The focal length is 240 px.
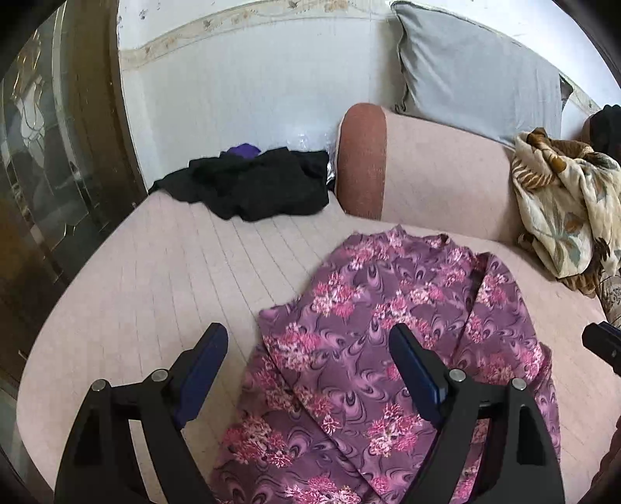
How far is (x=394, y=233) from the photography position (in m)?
0.44

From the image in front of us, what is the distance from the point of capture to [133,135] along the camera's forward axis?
2.305 ft

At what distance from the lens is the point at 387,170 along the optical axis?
439 millimetres

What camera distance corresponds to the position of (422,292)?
33.8cm

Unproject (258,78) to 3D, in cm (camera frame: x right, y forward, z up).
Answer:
(-14.8, 54.9, 53.2)

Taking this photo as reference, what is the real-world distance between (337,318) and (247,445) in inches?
7.58

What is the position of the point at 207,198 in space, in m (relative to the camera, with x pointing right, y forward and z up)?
(-0.224, 0.484, 0.131)

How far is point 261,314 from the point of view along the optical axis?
0.31m

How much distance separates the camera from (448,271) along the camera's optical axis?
37.0cm

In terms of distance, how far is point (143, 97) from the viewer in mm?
585

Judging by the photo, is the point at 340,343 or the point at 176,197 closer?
the point at 340,343

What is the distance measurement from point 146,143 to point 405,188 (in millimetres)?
963

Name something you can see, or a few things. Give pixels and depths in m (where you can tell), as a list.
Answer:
- patterned border strip (217, 23)
- pale pink quilted couch seat (162, 279): 0.376 m
- white wall (240, 85): 0.568 m
- grey cushion (478, 73)

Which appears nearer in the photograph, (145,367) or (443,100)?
(145,367)

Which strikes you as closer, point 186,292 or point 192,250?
point 186,292

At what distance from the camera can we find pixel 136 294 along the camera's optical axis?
1.161 ft

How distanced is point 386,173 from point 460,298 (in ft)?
0.91

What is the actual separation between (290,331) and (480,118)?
2.119ft
